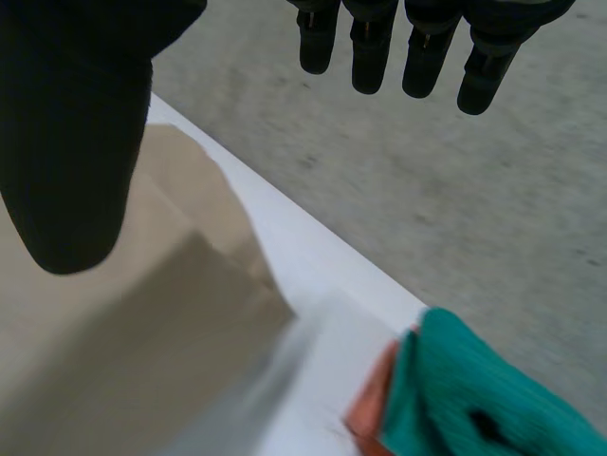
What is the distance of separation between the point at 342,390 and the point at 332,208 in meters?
0.37

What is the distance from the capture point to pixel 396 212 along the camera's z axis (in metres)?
0.61

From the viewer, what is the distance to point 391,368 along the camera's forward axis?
1.079ft

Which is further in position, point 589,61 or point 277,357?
point 589,61

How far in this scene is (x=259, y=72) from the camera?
0.62 meters

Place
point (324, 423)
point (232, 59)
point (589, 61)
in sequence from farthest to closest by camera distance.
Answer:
point (232, 59), point (589, 61), point (324, 423)

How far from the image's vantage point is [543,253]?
0.56 metres

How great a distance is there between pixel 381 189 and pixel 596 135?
0.30 meters

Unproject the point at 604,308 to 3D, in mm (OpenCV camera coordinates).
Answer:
(453, 124, 550)

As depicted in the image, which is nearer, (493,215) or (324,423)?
(324,423)

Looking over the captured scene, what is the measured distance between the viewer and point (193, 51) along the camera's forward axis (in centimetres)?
64.1

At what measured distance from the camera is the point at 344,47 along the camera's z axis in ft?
1.88

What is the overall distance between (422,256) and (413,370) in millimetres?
362

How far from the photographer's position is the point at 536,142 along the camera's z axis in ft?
1.74

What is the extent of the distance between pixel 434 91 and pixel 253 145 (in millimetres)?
303

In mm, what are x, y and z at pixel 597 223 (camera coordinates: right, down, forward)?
(426, -2, 529)

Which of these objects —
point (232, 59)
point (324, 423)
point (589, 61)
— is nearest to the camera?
point (324, 423)

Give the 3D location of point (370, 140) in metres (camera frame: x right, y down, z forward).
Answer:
(0.112, -0.135, 0.594)

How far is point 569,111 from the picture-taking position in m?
0.51

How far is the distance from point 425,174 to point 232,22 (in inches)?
15.71

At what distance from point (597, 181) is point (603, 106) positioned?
0.331ft

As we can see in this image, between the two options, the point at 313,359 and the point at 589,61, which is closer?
the point at 313,359

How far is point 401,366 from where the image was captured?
11.09 inches
